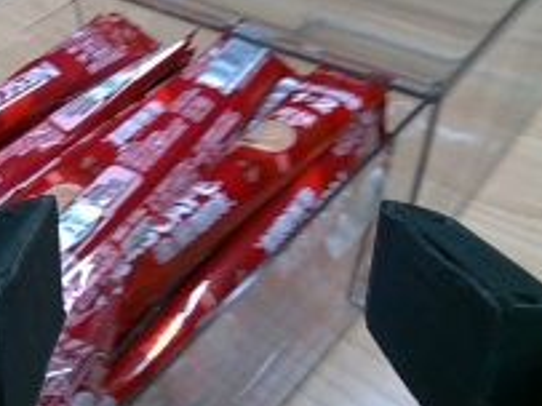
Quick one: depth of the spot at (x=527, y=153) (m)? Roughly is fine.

0.32 meters.

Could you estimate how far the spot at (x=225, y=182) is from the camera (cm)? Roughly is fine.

I'd say 14 centimeters.

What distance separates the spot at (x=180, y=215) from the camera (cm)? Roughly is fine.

Estimated at 13 centimeters.

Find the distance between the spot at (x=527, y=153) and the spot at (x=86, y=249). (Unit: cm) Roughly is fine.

Around 25 centimeters, point to point.

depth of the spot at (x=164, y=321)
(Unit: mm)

130 millimeters, roughly.

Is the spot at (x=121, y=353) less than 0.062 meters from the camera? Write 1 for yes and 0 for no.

0

